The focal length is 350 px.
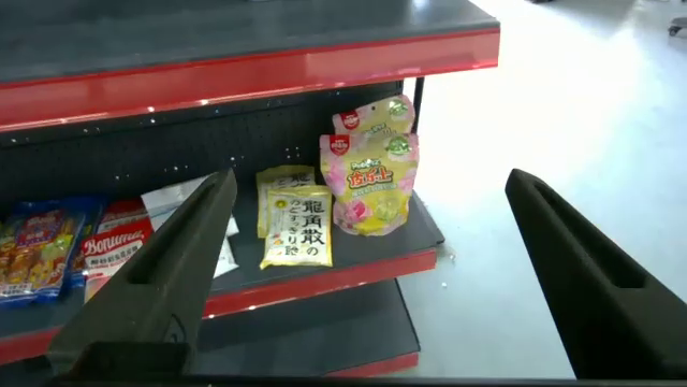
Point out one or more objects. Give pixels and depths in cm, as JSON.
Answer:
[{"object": "yellow-white packet", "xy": [298, 225], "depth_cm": 70.0}]

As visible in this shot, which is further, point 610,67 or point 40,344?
point 610,67

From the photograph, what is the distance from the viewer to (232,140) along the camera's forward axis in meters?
0.772

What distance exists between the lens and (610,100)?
2.095 metres

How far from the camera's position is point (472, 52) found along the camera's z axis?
374mm

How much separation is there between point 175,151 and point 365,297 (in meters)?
0.660

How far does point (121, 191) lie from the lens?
0.788 m

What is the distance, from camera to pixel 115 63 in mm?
315

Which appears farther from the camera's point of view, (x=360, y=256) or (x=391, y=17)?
(x=360, y=256)

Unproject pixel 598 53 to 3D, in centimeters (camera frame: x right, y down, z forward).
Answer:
(172.8, -97.2, 243.6)

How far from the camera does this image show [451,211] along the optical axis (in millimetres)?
1564

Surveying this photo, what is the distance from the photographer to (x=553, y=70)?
89.56 inches

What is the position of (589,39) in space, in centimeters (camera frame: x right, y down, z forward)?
(175.0, -111.9, 255.3)

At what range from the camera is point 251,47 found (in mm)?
331

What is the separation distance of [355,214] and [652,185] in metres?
1.754

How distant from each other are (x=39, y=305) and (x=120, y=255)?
0.151 meters

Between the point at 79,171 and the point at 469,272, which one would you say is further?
the point at 469,272

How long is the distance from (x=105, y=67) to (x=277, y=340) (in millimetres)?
852
